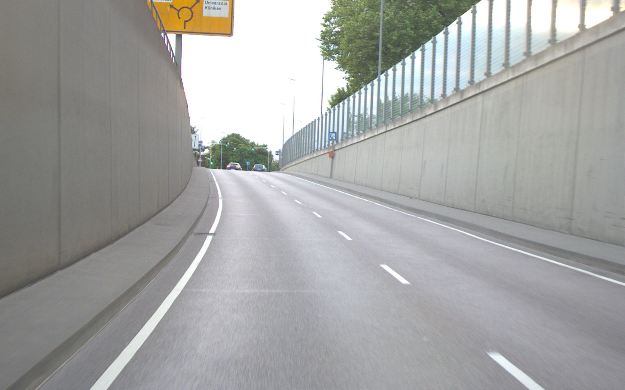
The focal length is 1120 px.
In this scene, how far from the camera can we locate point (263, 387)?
822 cm

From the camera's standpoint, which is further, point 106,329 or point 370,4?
point 370,4

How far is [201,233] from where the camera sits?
25655 millimetres

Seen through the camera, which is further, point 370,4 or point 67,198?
point 370,4

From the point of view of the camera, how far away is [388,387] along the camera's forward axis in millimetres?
8320

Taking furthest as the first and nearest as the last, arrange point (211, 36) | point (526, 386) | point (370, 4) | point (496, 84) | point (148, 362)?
point (370, 4) → point (211, 36) → point (496, 84) → point (148, 362) → point (526, 386)

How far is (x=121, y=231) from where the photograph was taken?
1945 cm

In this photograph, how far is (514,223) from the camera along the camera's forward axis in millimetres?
30681

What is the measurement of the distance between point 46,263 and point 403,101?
43.3m

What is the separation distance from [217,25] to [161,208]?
1787 cm

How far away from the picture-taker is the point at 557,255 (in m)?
21.4

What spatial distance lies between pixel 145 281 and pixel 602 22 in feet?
48.9

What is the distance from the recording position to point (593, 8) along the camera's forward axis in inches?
1021

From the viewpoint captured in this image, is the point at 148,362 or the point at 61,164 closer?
the point at 148,362

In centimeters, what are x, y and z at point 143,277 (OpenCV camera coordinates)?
(-220, 113, 1468)

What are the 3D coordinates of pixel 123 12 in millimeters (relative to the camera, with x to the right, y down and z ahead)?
(-3307, -3143, 19691)

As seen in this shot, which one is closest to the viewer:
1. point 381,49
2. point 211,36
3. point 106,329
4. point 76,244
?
point 106,329

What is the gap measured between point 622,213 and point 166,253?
9.09 meters

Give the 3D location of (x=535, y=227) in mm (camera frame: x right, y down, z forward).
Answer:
(5710, 910, 28333)

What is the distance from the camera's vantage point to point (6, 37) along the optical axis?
11062mm

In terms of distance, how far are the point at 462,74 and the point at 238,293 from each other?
90.5 feet

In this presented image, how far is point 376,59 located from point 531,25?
42101 mm

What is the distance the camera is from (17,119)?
11.6 m
